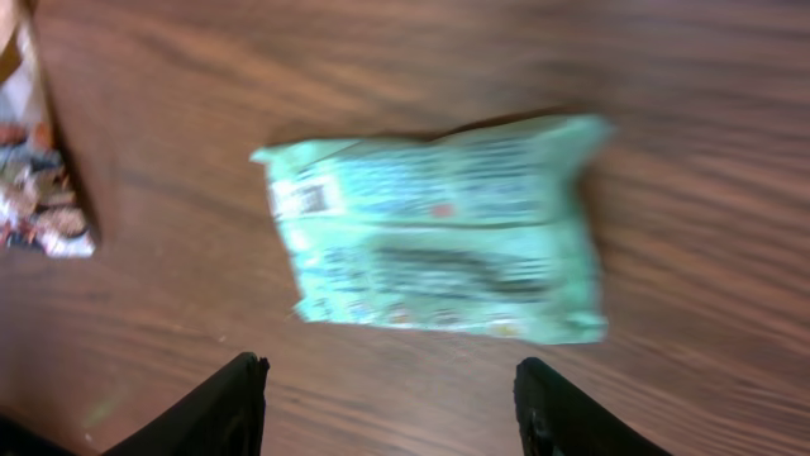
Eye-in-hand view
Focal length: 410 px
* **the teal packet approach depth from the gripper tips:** 0.07 metres
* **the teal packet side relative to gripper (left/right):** right
